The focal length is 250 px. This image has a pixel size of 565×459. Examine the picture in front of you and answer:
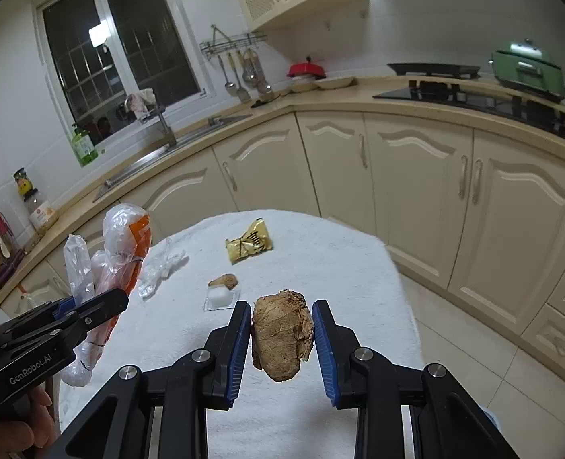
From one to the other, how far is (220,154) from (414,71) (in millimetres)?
793

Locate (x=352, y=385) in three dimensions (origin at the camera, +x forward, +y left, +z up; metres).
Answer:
(0.065, -0.022, -0.049)

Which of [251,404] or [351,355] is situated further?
[251,404]

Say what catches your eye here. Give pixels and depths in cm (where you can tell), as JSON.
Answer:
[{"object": "clear plastic scrap", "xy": [160, 269]}, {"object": "yellow wrapper", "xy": [249, 241], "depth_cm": 36.6}, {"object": "table", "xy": [325, 261], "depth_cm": 31.8}]

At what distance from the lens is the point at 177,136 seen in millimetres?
1288

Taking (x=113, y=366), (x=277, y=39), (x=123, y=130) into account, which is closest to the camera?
(x=113, y=366)

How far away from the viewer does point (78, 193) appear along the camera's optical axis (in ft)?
3.517

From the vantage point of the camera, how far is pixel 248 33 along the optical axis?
1260 mm

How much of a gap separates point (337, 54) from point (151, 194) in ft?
4.355

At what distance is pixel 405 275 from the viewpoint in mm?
1055

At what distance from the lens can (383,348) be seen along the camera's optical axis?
19.4 centimetres

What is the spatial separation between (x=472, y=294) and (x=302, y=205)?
3.028 feet

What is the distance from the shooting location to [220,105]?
1.397 meters

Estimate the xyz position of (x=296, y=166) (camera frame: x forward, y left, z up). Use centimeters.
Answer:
(117.9, -6.8, 30.8)

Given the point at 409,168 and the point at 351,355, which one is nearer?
the point at 351,355

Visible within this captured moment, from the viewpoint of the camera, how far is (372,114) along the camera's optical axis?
0.739 metres

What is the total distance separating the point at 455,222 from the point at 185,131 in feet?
4.636

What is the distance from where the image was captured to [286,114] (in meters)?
1.044
